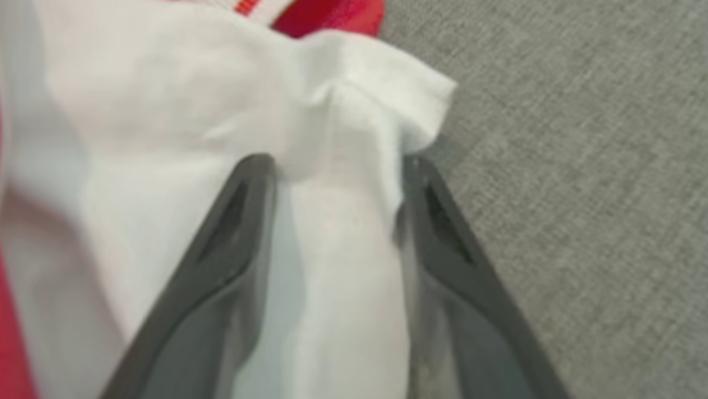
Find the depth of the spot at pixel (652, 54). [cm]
Measured from the camera, the spot at pixel (652, 54) is 12.5 centimetres away.
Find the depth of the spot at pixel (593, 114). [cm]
Measured from the camera, the spot at pixel (593, 114) is 12.2 centimetres away.
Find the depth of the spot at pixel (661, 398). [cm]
Measured from the camera, the spot at pixel (661, 398) is 10.5 centimetres away.
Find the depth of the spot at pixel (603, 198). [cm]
Measured from the camera, the spot at pixel (603, 198) is 11.6 centimetres away.
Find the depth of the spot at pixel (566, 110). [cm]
Measured from the camera, the spot at pixel (566, 110) is 12.3 centimetres away.
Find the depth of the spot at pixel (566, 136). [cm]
Measured from the camera, the spot at pixel (566, 136) is 12.1 centimetres away.
